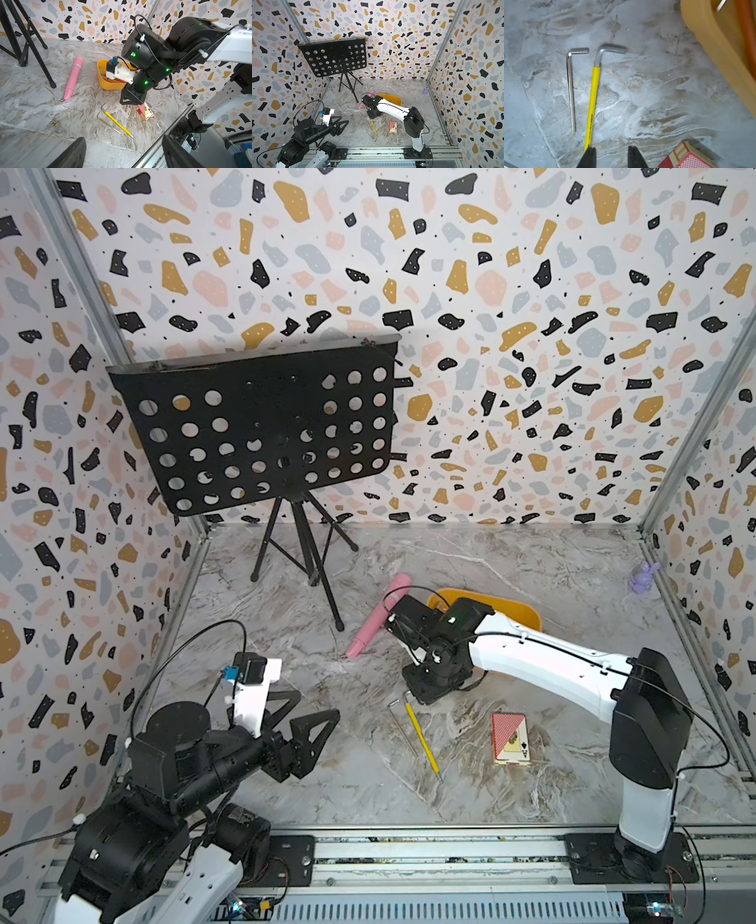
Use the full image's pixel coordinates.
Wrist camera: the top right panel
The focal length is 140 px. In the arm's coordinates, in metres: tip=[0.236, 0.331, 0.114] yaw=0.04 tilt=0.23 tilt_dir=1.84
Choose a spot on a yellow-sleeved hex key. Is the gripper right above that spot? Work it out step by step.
Yellow-sleeved hex key: pixel (593, 91)
Spot straight below the gripper: (617, 97)
Gap right in the picture ≈ -0.032 m
Gap up in the picture ≈ 0.010 m
Picture right, in the arm's axes = (cos(yaw), sin(yaw)) = (cos(0.04), sin(0.04)) = (0.999, 0.040)
Picture up, in the arm's axes = (-sin(yaw), cos(yaw)) = (-0.040, 0.999)
Move = gap right * picture right + gap up * picture up = -0.032 * (0.999, 0.040) + 0.010 * (-0.040, 0.999) = (-0.032, 0.009) m
Target = tip + move = (0.236, 0.331) + (-0.032, 0.009) = (0.204, 0.340) m
Length of the move = sqrt((-0.032)^2 + 0.009^2) = 0.033 m
Lined up (within 0.02 m)? 0.033 >= 0.02, so no
